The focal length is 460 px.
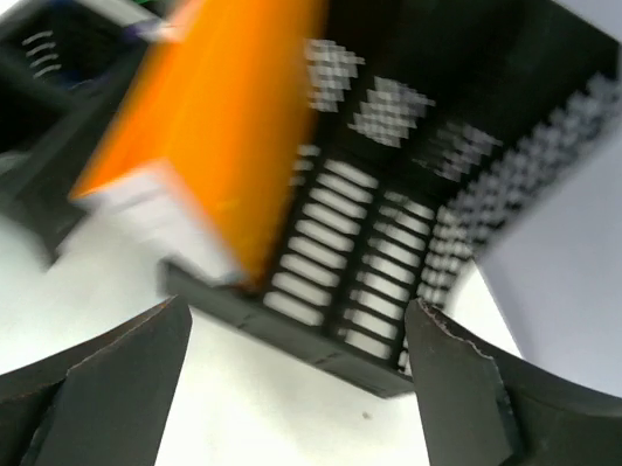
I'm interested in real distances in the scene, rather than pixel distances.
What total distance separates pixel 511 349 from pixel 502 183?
8.33 inches

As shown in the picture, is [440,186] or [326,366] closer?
[326,366]

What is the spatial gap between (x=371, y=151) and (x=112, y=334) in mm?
474

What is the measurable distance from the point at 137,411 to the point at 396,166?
483 mm

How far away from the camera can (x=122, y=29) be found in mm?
400

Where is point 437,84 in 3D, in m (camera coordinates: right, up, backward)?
(0.121, 0.141, -0.443)

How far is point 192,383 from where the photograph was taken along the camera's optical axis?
1.366ft

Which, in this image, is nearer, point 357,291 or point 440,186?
point 357,291

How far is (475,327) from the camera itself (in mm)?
534

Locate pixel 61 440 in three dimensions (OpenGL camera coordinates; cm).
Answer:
(-4.2, -3.5, -7.5)

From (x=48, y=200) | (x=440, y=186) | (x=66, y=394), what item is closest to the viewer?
(x=66, y=394)

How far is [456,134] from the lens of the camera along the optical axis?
1.564ft

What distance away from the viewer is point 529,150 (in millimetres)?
439

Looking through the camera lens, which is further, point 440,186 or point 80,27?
point 440,186

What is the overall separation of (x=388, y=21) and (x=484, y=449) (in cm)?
40.1

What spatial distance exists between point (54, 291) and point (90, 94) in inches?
7.11

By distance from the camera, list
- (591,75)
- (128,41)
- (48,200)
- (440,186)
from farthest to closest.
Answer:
(440,186), (128,41), (591,75), (48,200)

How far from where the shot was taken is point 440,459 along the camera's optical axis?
107mm

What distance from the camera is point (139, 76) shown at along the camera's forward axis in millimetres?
386

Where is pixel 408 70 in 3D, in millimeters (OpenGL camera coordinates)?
(93, 154, -442)

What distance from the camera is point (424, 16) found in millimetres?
393

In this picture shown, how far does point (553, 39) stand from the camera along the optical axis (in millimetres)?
366

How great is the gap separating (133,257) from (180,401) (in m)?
0.146
